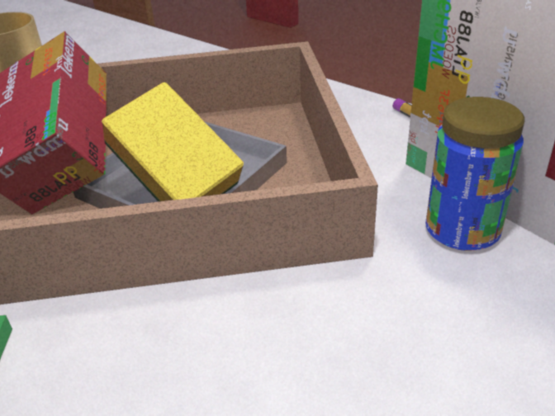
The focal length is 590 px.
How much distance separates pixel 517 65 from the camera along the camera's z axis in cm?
46.6

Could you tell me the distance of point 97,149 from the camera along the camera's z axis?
0.555m

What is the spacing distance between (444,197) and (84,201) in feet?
1.121

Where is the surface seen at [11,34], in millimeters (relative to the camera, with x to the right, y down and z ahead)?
(-325, -212, 715)

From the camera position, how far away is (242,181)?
56.2cm

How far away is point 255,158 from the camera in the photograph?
628 millimetres

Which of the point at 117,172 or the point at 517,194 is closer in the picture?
the point at 517,194

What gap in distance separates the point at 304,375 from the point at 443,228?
0.178 meters

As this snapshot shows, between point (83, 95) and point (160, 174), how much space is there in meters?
0.148

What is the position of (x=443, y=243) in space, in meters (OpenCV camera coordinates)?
(0.140, 0.030, 0.505)

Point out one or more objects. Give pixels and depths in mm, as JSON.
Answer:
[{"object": "jar", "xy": [474, 172], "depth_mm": 452}, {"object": "sponge", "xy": [171, 148], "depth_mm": 508}, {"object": "box", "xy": [46, 126], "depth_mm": 514}]

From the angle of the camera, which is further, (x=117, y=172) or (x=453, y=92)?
(x=117, y=172)

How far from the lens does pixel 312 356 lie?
0.425 metres

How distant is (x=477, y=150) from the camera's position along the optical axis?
445mm

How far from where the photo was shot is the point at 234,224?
0.463 m

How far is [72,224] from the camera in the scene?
1.448 feet

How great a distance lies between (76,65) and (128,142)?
146mm
